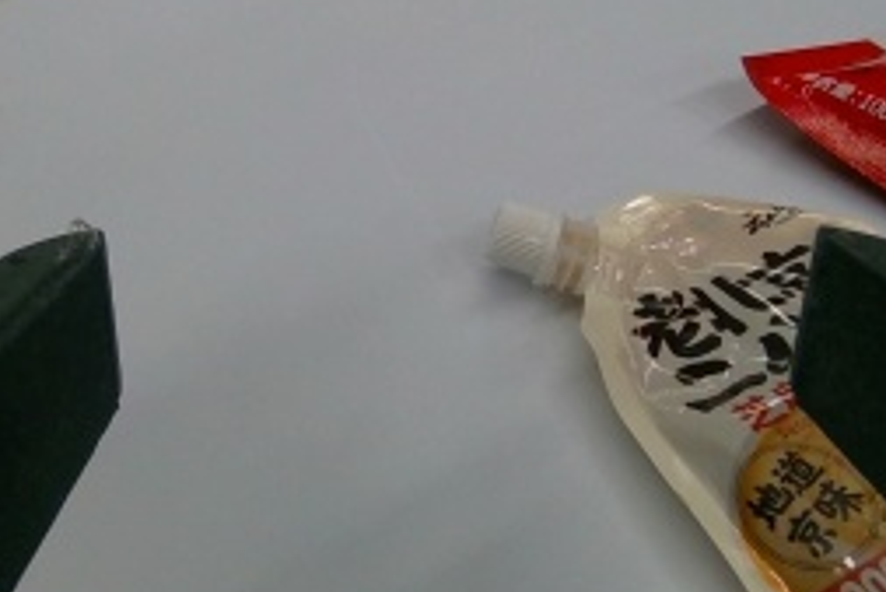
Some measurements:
- the white cap near 527,225 grasp width: 1.8 cm
- depth at the packet near 684,267: 20.3 cm
